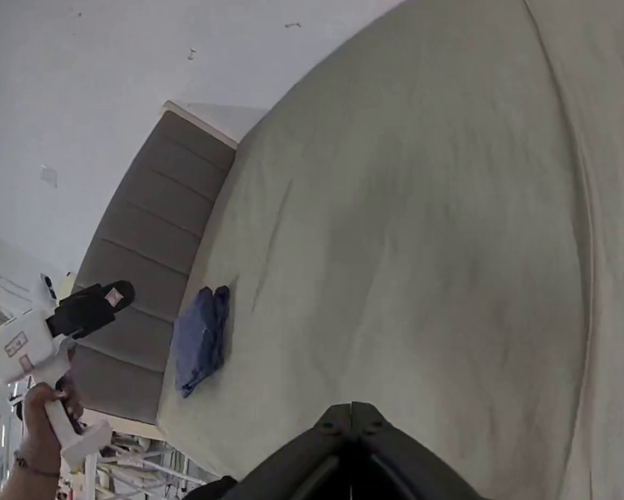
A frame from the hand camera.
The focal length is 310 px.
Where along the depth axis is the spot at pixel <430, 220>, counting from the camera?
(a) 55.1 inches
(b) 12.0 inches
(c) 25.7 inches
(b)
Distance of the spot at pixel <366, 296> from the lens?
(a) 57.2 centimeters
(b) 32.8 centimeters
(b)
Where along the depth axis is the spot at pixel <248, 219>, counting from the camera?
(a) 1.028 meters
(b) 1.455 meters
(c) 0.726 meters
(c)
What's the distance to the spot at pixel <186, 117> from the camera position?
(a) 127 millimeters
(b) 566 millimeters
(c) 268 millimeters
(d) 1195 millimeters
(d)
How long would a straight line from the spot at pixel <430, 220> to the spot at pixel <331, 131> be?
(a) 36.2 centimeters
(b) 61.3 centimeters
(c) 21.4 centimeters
(a)
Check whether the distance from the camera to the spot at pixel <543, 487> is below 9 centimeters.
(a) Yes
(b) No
(b)
